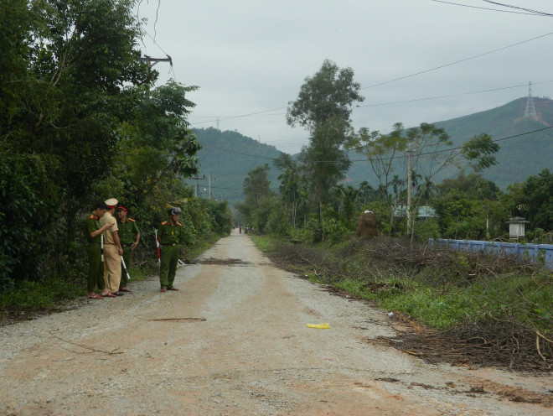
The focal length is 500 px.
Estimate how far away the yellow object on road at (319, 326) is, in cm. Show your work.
Endpoints: (306, 326), (330, 326)
True size ≈ 35.1 cm
Size in the image = 330 - 306 = 24 px
Depth = focal length · true size / size in the image = 500 · 35.1 / 24 = 731.2 cm
